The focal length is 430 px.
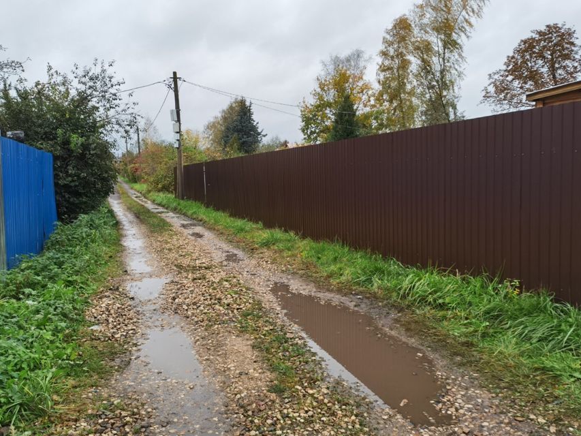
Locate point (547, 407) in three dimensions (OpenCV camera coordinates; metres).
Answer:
(1.71, 1.26, 2.88)

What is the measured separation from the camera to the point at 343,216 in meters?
7.69

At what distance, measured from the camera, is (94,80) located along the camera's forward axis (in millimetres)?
12204

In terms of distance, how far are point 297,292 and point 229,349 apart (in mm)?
2074

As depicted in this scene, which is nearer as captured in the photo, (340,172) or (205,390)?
(205,390)

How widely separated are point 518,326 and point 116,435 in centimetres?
349

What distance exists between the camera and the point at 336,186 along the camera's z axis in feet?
26.0

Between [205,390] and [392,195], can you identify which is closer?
[205,390]

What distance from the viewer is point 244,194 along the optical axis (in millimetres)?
12705

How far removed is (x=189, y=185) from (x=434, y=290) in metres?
16.8

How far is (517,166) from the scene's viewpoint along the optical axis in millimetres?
4560

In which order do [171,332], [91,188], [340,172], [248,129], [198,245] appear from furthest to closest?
[248,129]
[91,188]
[198,245]
[340,172]
[171,332]

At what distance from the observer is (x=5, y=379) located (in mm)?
2878

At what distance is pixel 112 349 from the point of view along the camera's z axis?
12.8 feet

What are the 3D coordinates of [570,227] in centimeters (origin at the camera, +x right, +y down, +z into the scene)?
(265, 9, 410)

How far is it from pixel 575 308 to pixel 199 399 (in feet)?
11.4

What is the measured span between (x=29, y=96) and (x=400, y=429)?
11.6m

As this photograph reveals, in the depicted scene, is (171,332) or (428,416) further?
(171,332)

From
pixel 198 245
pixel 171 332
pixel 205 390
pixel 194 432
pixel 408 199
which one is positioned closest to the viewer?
pixel 194 432

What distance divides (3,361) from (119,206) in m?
18.9

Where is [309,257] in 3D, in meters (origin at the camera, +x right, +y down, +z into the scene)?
(0.33, 0.68, 7.41)

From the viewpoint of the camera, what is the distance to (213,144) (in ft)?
146

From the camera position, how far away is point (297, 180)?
9.46 m
